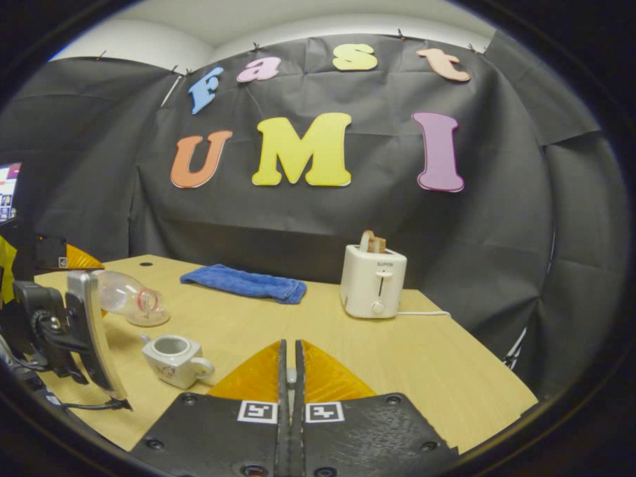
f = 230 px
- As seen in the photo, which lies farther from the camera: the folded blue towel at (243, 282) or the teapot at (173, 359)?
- the folded blue towel
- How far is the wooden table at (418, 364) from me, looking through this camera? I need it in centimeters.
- 27.8 centimeters
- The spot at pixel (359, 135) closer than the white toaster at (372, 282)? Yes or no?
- no
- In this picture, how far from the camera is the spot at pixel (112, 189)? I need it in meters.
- 0.695 meters
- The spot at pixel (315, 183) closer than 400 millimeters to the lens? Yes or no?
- no
